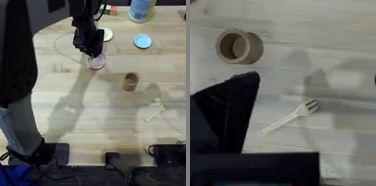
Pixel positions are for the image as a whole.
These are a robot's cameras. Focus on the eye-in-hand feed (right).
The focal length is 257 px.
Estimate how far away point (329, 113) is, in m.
0.47
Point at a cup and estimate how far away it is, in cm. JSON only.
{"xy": [236, 46], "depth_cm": 46.3}
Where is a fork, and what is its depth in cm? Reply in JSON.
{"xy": [290, 116], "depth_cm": 46.7}
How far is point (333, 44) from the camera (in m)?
0.47
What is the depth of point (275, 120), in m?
0.47
